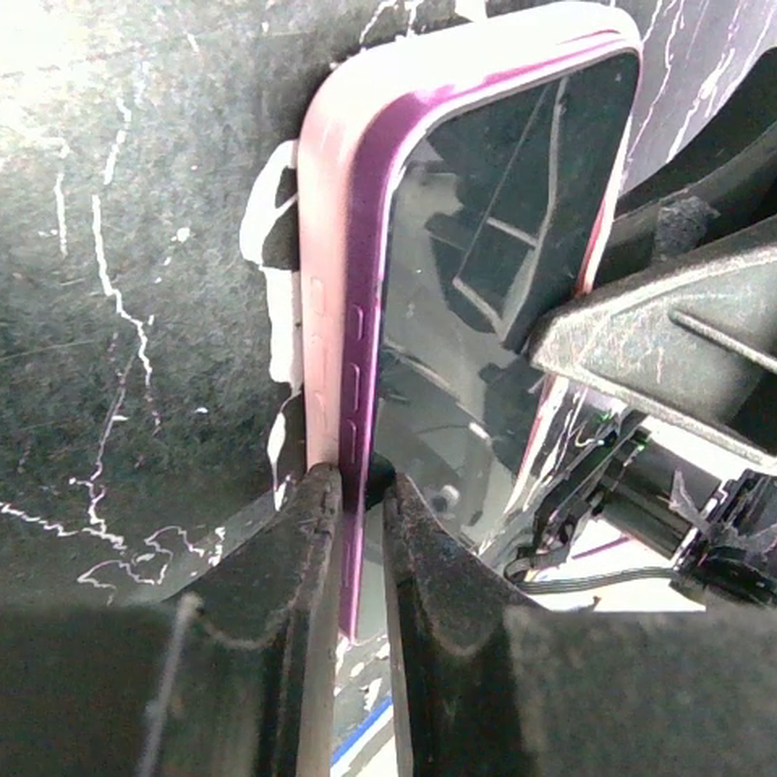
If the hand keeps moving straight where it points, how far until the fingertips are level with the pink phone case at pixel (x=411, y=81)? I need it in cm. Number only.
1.3
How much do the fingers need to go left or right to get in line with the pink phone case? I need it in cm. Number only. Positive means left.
-0.8
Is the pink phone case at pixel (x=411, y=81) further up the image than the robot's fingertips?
yes
